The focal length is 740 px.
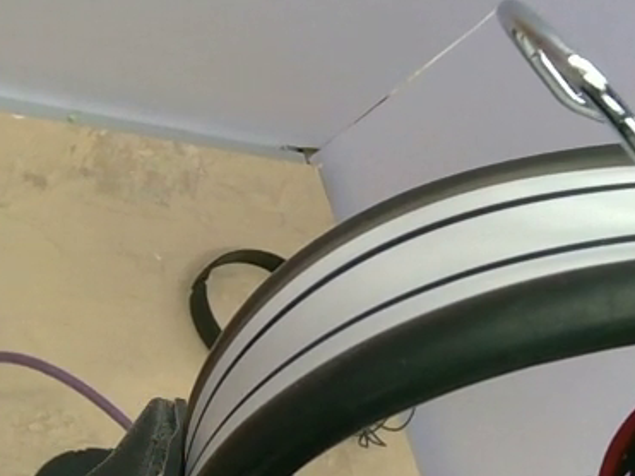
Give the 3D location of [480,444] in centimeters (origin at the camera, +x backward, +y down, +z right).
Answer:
(-81.3, 22.8, 17.6)

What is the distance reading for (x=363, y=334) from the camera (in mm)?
78

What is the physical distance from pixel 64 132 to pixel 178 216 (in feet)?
0.46

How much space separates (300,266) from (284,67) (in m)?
0.73

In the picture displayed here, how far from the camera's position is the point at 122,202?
71.5 centimetres

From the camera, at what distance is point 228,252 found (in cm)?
78.4

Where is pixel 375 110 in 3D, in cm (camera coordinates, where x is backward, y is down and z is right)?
(-94.5, -15.7, 6.9)

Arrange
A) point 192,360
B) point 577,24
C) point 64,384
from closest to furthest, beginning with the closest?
point 64,384 → point 192,360 → point 577,24

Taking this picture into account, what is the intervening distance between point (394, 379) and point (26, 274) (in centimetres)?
58.9

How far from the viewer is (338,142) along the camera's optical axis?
988 mm

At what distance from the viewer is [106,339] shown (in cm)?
62.8

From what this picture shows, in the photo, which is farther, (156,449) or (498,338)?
(156,449)

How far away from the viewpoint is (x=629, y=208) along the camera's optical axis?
80 millimetres

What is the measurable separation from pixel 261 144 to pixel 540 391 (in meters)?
0.43

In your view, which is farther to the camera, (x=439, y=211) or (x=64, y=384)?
(x=64, y=384)

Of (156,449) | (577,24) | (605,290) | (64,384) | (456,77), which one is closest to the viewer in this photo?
(605,290)

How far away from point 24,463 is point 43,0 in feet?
1.21

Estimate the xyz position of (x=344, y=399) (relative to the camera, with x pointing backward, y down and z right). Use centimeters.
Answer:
(-7.4, 1.6, 0.3)

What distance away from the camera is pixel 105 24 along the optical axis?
64.4cm

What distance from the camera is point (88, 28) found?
0.64 m

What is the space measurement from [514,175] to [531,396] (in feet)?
2.42

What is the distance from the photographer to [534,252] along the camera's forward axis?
0.08 meters

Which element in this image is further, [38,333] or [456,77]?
[456,77]
